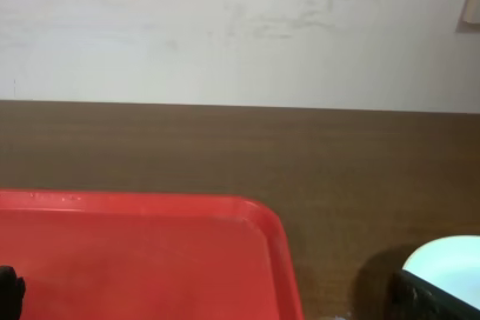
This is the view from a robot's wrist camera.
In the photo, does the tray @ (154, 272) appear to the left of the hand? Yes
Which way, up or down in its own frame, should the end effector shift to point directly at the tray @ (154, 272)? Down
